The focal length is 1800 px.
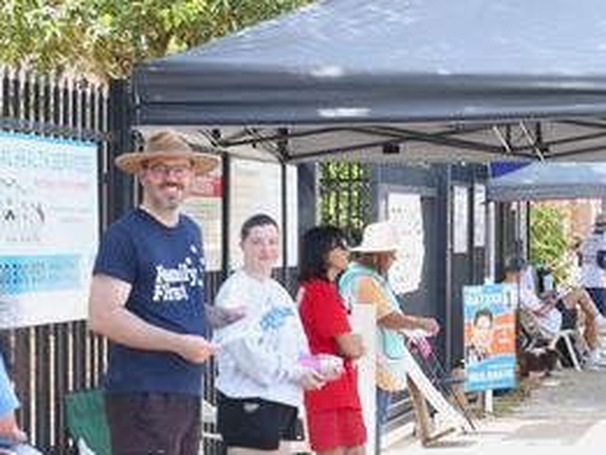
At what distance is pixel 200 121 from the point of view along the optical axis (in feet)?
28.0

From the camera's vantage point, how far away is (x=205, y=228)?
10301 mm

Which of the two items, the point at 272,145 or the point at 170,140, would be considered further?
the point at 272,145

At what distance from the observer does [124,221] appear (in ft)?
21.5

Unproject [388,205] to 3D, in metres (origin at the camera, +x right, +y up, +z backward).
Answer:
(0.71, 0.18, -14.82)

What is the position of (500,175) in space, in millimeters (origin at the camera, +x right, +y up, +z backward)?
(2137, 566, -19397)

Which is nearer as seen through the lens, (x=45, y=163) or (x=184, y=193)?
(x=184, y=193)

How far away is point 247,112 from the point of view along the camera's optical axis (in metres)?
8.41

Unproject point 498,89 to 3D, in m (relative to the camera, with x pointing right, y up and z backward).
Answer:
(0.90, 0.64, -8.25)

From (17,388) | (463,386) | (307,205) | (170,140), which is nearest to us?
(170,140)

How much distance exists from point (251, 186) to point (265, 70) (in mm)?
2770

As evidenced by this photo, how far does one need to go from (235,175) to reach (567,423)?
5.74 metres

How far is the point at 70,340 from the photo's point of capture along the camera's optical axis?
8.65 metres

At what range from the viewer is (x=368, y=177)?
14.3 m

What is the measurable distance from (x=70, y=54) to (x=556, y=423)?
18.0ft

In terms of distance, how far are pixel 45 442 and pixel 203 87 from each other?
1.82m

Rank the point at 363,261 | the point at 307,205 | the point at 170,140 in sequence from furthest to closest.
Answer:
the point at 307,205, the point at 363,261, the point at 170,140

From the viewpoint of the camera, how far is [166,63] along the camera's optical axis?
27.9ft

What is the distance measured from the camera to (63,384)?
28.0 ft

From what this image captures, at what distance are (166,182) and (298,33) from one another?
8.42ft

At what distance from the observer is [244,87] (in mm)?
8439

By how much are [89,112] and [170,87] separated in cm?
53

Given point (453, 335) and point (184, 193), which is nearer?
point (184, 193)
